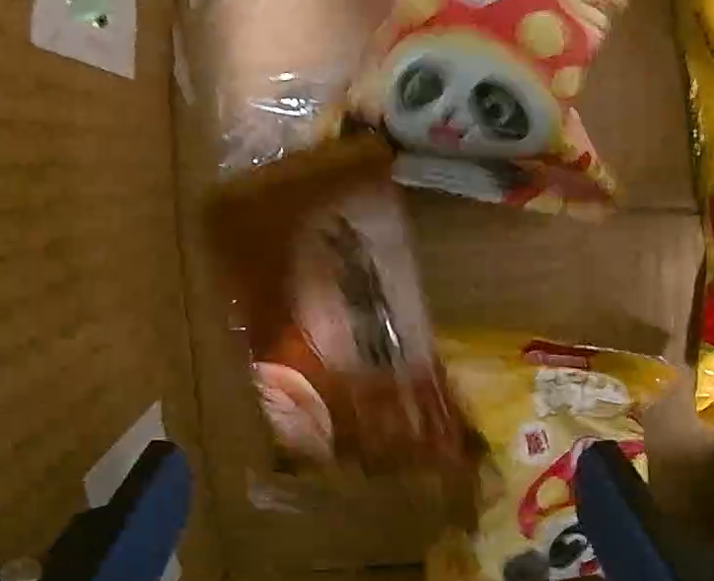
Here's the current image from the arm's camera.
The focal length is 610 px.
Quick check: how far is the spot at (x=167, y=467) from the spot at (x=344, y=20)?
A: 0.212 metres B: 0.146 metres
B

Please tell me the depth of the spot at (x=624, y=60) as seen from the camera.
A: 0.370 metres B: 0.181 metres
B

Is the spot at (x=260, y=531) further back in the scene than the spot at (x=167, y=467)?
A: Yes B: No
A

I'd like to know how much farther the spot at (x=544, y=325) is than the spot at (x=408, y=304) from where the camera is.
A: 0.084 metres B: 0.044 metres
B

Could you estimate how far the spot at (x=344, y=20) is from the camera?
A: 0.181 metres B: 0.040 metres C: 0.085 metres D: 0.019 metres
A

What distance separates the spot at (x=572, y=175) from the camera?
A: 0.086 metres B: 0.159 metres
B

